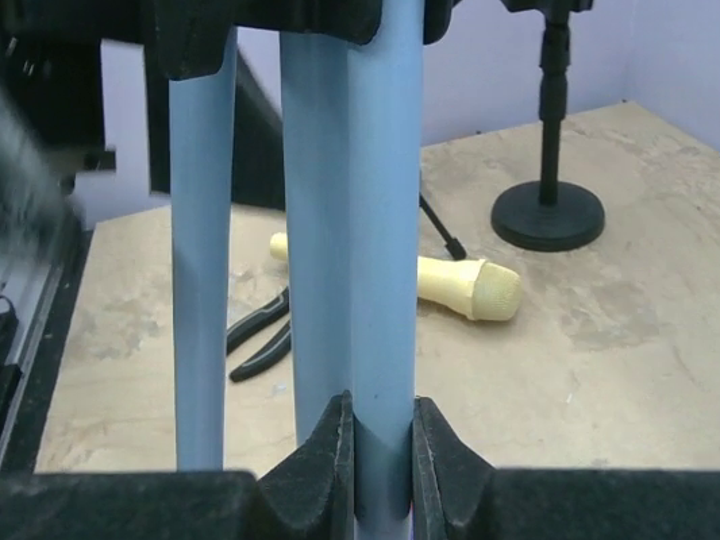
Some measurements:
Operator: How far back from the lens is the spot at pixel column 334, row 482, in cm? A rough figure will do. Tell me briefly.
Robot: 9 centimeters.
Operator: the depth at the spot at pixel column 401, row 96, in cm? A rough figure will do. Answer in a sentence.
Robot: The depth is 11 centimeters.
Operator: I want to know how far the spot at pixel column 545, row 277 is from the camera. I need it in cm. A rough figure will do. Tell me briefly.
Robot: Close to 51 centimeters.
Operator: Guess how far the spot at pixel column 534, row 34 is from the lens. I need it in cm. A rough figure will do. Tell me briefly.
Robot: About 71 centimeters.
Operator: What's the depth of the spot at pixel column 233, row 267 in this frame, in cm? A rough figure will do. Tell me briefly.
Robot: Approximately 59 centimeters.
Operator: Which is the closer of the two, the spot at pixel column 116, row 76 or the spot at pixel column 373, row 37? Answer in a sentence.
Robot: The spot at pixel column 373, row 37 is nearer.
